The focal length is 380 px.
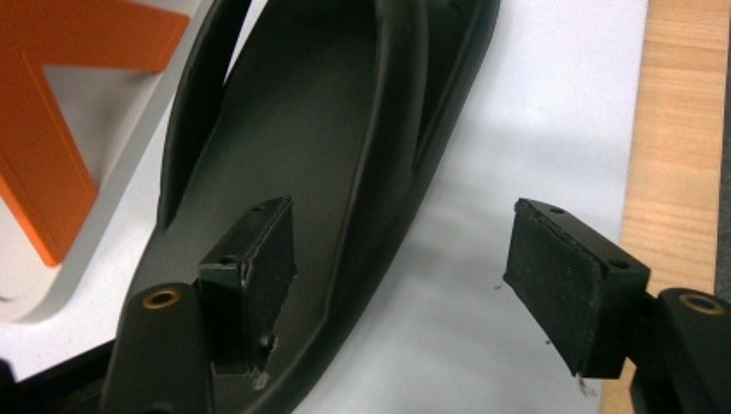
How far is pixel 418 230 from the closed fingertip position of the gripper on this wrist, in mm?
55

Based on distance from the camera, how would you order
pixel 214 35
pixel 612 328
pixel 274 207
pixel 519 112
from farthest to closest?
pixel 519 112, pixel 214 35, pixel 274 207, pixel 612 328

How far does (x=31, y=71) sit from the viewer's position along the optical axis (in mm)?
143

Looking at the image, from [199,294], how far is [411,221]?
0.315 feet

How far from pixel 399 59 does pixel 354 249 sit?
68mm

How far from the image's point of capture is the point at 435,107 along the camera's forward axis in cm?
15.1

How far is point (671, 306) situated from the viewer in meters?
0.065

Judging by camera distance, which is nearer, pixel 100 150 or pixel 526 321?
pixel 526 321

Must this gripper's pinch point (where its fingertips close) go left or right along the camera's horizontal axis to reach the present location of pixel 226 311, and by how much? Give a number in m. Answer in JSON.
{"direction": "left", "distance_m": 0.035}

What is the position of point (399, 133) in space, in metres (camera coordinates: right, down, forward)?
(0.012, -0.026, 0.132)

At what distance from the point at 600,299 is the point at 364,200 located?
0.248ft

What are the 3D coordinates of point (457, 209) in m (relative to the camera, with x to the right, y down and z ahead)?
(0.041, 0.001, 0.166)

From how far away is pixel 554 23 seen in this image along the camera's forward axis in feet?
0.621

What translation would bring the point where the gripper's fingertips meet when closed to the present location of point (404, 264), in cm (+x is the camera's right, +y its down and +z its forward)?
(0.8, 1.8, 4.9)

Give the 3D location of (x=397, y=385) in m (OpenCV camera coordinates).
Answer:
(0.013, 0.070, 0.147)

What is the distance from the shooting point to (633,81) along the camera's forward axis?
173 millimetres

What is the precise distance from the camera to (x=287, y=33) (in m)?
0.181

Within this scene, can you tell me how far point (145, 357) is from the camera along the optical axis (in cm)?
5.5

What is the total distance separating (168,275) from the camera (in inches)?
5.87

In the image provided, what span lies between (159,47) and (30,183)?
0.091 meters

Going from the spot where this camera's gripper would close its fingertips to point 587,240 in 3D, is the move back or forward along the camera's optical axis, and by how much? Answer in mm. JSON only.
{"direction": "back", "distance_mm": 33}

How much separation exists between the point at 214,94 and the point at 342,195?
2.76 inches

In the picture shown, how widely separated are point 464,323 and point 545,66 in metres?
0.129

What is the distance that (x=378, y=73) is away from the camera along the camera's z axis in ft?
0.416

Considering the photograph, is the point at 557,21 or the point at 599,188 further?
the point at 557,21

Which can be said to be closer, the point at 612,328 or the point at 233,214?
the point at 612,328

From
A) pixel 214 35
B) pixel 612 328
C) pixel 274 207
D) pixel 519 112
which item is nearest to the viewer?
pixel 612 328
